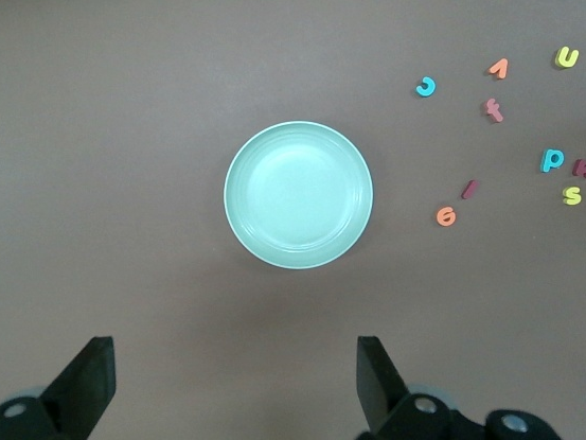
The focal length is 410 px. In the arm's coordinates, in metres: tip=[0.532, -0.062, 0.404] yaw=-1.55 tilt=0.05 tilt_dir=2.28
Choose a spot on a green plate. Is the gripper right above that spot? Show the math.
Green plate: pixel (298, 186)
Where the gripper would land: (267, 200)
Gap right in the image: about 0.043 m
Gap up in the image: about 0.019 m
Image right, in the arm's axes = (cos(yaw), sin(yaw)) = (cos(-1.55), sin(-1.55)) = (0.021, -1.000)
Image up, in the arm's axes = (-sin(yaw), cos(yaw)) = (1.000, 0.021)
Move = gap right * image right + gap up * image up = 0.043 * (0.021, -1.000) + 0.019 * (1.000, 0.021) = (0.020, -0.043) m
Target = tip + move = (0.532, -0.062) + (0.020, -0.043) = (0.552, -0.105) m
Length of the move = sqrt(0.020^2 + (-0.043)^2) = 0.047 m
Lined up (within 0.02 m)? 0.047 >= 0.02, so no
